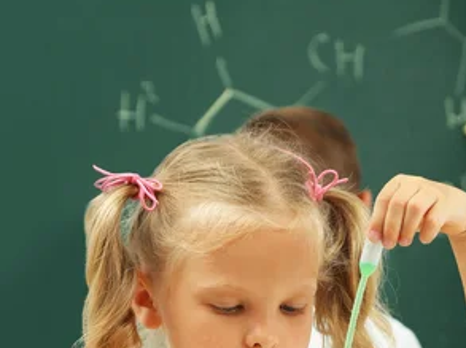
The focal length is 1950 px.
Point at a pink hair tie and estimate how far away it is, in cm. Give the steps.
Location: (134, 180)
Opposite edges: (93, 166), (156, 196)
Apparent size = √((156 - 93)² + (196 - 166)²) = 70 px
Real size ≈ 5.9 cm
Depth = focal length × real size / apparent size = 1950 × 5.9 / 70 = 164.4 cm
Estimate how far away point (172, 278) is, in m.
1.609
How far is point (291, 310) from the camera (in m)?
1.550
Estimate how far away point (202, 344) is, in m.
1.552
